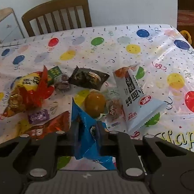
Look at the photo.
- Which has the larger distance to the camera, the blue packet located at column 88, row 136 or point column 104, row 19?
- point column 104, row 19
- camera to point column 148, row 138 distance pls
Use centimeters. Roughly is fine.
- 9 centimeters
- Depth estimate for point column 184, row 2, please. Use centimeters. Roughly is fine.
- 215 centimeters
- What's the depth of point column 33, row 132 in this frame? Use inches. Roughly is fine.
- 9 inches
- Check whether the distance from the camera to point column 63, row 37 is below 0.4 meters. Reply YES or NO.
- NO
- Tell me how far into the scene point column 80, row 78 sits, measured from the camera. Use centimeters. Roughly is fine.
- 33 centimeters
